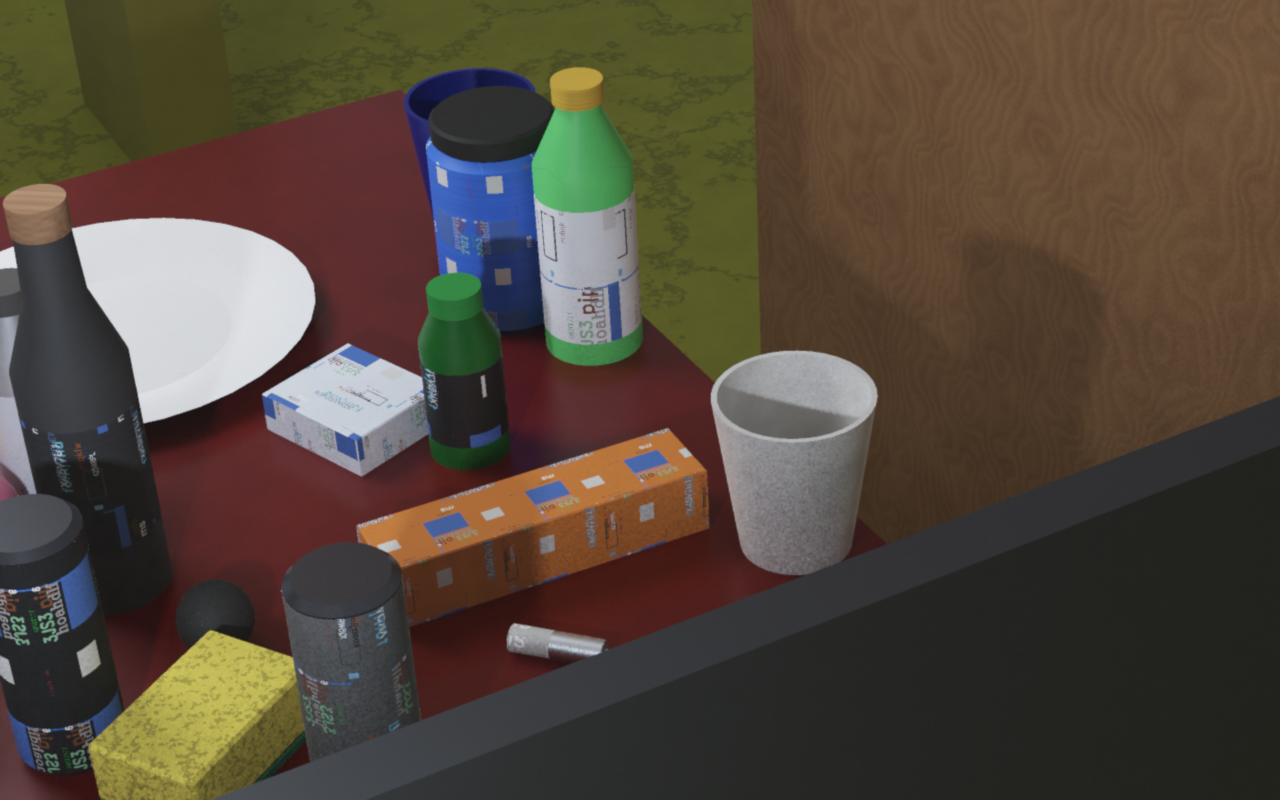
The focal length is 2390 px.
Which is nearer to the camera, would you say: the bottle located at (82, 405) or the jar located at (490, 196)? the bottle
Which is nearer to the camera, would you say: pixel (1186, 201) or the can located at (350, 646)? the can located at (350, 646)
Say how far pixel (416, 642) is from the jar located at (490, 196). around 0.31 m
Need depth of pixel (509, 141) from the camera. around 1.39 m
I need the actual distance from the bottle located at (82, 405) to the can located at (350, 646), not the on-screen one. around 0.23 m
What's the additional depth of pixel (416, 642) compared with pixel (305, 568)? around 0.17 m
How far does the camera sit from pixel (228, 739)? around 1.10 m
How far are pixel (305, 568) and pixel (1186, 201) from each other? around 0.66 m
